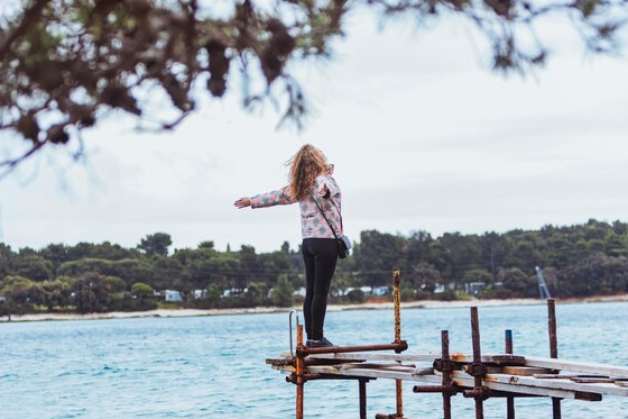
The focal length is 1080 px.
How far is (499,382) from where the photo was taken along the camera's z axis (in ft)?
31.6

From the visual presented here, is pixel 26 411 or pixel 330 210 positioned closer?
pixel 330 210

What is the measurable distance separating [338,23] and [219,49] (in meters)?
0.57

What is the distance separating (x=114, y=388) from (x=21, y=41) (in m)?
28.8

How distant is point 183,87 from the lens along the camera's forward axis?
4.94m

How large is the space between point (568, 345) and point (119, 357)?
2093 cm

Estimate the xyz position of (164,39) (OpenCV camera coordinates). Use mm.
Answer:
(-676, -765, 4898)

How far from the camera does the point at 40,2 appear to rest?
4.60 metres

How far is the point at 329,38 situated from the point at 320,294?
5.26m

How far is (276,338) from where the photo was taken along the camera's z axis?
66.6 meters

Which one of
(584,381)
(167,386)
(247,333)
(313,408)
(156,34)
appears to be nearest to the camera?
(156,34)

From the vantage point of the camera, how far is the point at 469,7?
4.98 m

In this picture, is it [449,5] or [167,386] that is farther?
[167,386]

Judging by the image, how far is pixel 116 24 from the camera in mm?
4911

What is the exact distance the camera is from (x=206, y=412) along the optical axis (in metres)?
24.3

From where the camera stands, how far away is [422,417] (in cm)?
2086

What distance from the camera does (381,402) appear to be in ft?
78.8

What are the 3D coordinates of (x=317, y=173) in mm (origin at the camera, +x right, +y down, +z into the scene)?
(37, -336, 10132)

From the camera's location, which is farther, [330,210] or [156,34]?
[330,210]

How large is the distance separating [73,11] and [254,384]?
27.3 metres

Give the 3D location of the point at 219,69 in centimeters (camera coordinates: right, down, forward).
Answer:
(-43, -64, 494)

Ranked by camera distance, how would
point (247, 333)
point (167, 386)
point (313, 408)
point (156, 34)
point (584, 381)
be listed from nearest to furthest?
1. point (156, 34)
2. point (584, 381)
3. point (313, 408)
4. point (167, 386)
5. point (247, 333)

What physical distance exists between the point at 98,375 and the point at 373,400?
683 inches
